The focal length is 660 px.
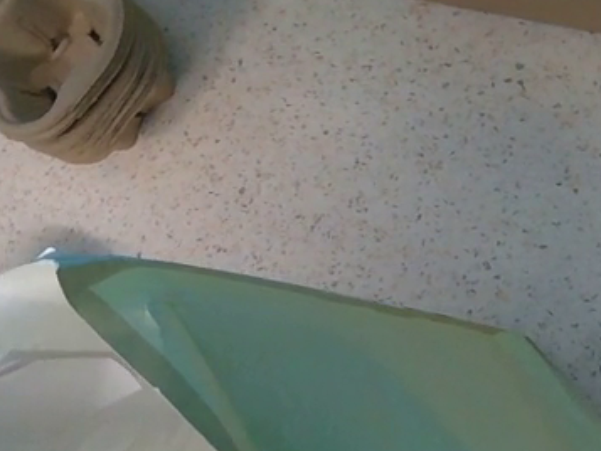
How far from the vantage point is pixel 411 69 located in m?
0.382

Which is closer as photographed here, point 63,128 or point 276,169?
point 63,128

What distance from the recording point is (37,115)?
38.8cm

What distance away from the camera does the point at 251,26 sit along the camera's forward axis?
0.431 m

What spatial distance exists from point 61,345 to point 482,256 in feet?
0.883

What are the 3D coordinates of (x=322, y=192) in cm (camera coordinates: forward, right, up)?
(39.0, 1.2, 1.9)

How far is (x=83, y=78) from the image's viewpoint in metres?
0.361

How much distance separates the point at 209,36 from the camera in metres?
0.443

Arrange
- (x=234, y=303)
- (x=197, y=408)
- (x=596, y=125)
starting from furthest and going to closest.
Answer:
(x=596, y=125), (x=234, y=303), (x=197, y=408)

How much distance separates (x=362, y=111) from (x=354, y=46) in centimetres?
4.1

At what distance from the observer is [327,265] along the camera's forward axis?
38.1 cm

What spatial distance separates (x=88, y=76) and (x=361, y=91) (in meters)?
0.154

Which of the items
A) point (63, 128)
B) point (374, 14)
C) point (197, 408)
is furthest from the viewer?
point (374, 14)

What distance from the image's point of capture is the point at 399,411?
12.2 cm

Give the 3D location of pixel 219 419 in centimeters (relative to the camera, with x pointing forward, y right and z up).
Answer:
(8.7, -1.1, -2.6)

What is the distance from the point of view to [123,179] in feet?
1.484

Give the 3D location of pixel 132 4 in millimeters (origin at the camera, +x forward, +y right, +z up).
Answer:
(379, -96, 125)

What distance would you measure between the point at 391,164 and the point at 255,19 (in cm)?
13.7

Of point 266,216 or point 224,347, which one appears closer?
point 224,347

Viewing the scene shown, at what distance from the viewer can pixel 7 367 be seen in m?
0.113

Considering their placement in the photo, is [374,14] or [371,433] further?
[374,14]

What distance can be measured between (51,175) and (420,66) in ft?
0.901

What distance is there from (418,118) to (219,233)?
5.41 inches
